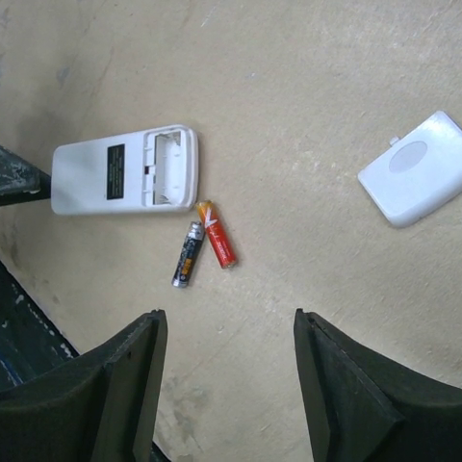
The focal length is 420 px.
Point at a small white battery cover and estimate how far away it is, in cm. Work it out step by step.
Position in the image: (433, 163)
Edges: (401, 140), (446, 201)
Apparent span = √((446 − 401)² + (201 − 140)²) = 76 px
Real span ≈ 3.6 cm
Depth = focal length × real span ÷ apparent span = 420 × 3.6 ÷ 76 = 19.9 cm
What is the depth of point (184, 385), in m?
0.27
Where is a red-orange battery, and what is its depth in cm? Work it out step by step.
Position in the image: (220, 244)
Edges: (203, 202), (230, 266)
Apparent span = √((230 − 203)² + (266 − 202)²) = 69 px
Real span ≈ 4.3 cm
Depth = focal length × real span ÷ apparent span = 420 × 4.3 ÷ 69 = 26.2 cm
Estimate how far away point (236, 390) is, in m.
0.25
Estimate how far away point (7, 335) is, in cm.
37.1
